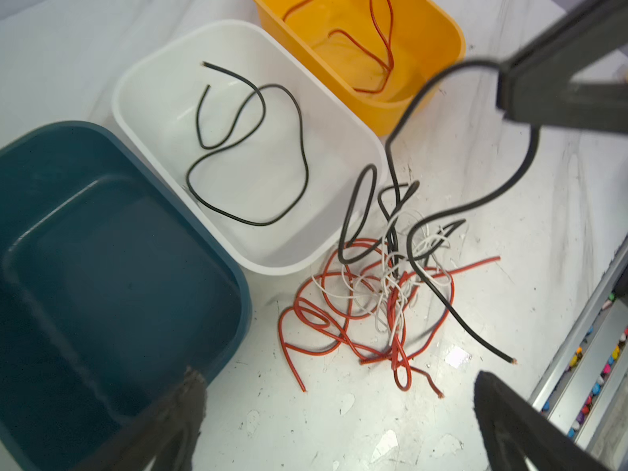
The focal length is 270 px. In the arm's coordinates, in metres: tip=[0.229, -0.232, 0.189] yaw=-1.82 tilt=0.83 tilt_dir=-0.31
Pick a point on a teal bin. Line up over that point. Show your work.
Teal bin: pixel (108, 300)
Spot straight below the gripper: (327, 362)
Gap right in the picture ≈ -0.202 m
Gap up in the picture ≈ 0.052 m
Picture right, in the arm's axes = (cos(yaw), sin(yaw)) = (cos(-1.82), sin(-1.82)) = (-0.247, -0.969)
Picture up, in the arm's axes = (-sin(yaw), cos(yaw)) = (0.969, -0.247)
Move = gap right × picture right + gap up × picture up = -0.202 × (-0.247, -0.969) + 0.052 × (0.969, -0.247) = (0.100, 0.183) m
Target = tip + move = (0.229, -0.232) + (0.100, 0.183) = (0.329, -0.049) m
Distance to move = √(0.100² + 0.183²) = 0.209 m
Lined up to begin with (within 0.02 m)? 0.209 ≥ 0.02, so no
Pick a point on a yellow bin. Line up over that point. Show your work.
Yellow bin: pixel (427, 37)
Spot straight below the gripper: (327, 362)
Gap right in the picture ≈ 0.120 m
Gap up in the picture ≈ 0.349 m
Picture right, in the arm's axes = (cos(yaw), sin(yaw)) = (cos(-1.82), sin(-1.82)) = (-0.247, -0.969)
Picture up, in the arm's axes = (-sin(yaw), cos(yaw)) = (0.969, -0.247)
Move = gap right × picture right + gap up × picture up = 0.120 × (-0.247, -0.969) + 0.349 × (0.969, -0.247) = (0.309, -0.202) m
Target = tip + move = (0.229, -0.232) + (0.309, -0.202) = (0.538, -0.434) m
Distance to move = √(0.309² + (-0.202)²) = 0.369 m
Lined up to begin with (within 0.02 m)? 0.369 ≥ 0.02, so no
